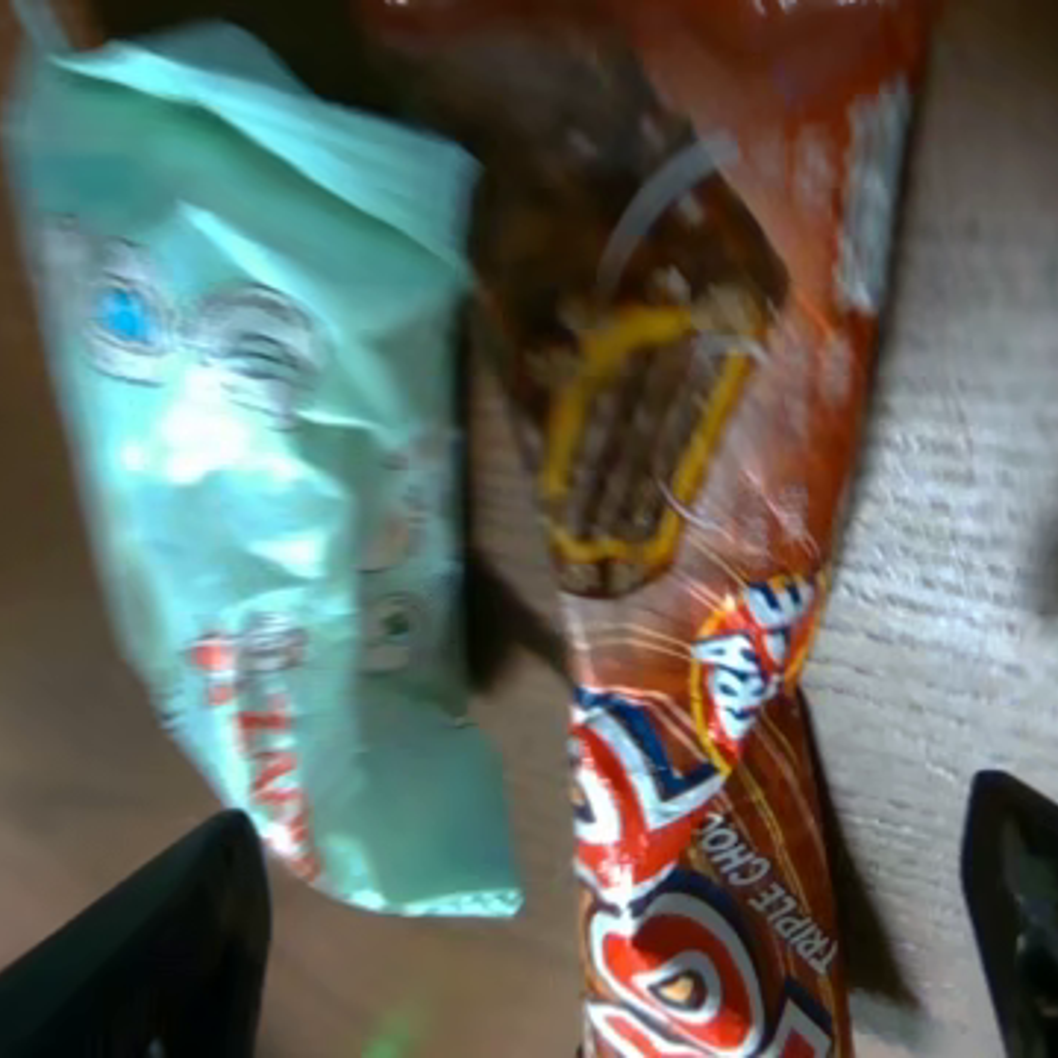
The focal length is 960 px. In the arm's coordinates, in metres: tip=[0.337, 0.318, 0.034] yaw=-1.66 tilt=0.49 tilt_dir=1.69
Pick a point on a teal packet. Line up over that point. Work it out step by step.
Teal packet: pixel (239, 216)
Going straight down, the gripper lands at: (631, 806)
Error right in the image ≈ -0.035 m
Error up in the image ≈ 0.059 m
Image right, in the arm's axes = (cos(yaw), sin(yaw)) = (cos(-1.66), sin(-1.66)) = (-0.089, -0.996)
Image up, in the arm's axes = (-sin(yaw), cos(yaw)) = (0.996, -0.089)
Move = error right · image right + error up · image up = -0.035 · (-0.089, -0.996) + 0.059 · (0.996, -0.089) = (0.062, 0.030) m
Target = tip + move = (0.337, 0.318) + (0.062, 0.030) = (0.399, 0.348) m
Length of the move = √(0.062² + 0.030²) = 0.069 m
Lined up to begin with (within 0.02 m)? 0.069 ≥ 0.02, so no
